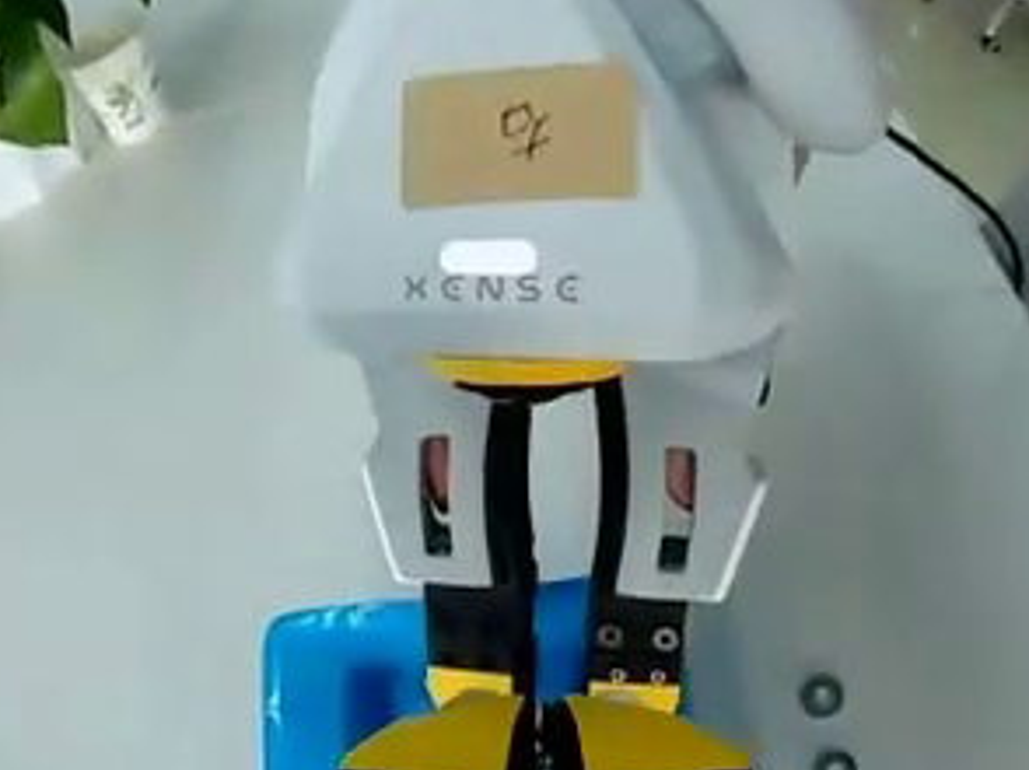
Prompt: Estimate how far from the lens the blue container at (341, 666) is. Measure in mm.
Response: 229 mm

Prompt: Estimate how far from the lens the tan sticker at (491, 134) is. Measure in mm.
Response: 76 mm

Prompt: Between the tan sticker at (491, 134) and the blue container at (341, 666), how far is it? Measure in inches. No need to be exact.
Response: 8 in

